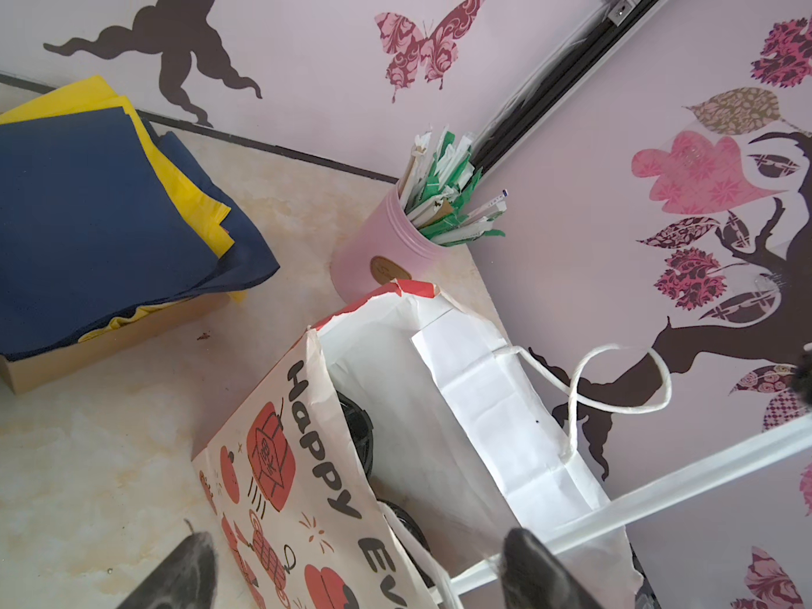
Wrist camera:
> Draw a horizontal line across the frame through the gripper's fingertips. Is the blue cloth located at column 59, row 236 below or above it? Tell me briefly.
In the frame, the blue cloth located at column 59, row 236 is above the gripper's fingertips.
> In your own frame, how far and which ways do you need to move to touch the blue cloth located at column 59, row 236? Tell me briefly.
It's 25.2 centimeters left, 0.6 centimeters up and 27.8 centimeters forward.
